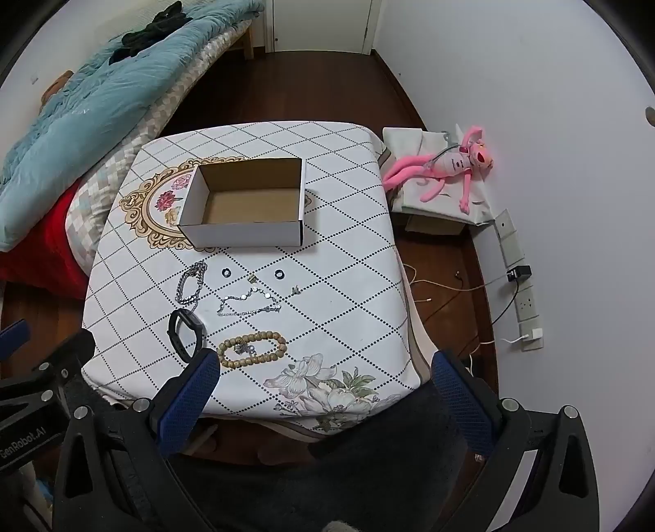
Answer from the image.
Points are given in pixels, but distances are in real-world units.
Query: Straight-line distance, pixel (376, 335) to pixel (403, 168)? Roughly is fine.
Result: 66 cm
Query: How far from the camera would you say pixel (494, 385) is? Roughly is fine.
Result: 68 cm
Query: In this picture, how far from the camera is the open empty cardboard box? Roughly is fine. Don't guess: give 'absent' if it isn't shown.
Result: 40 cm
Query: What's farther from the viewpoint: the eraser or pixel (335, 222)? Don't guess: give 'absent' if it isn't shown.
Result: absent
Query: Is the pink plush toy further away from the camera than pixel (507, 145)? Answer yes or no. Don't guess: give 'absent' if it isn't shown.
Result: Yes
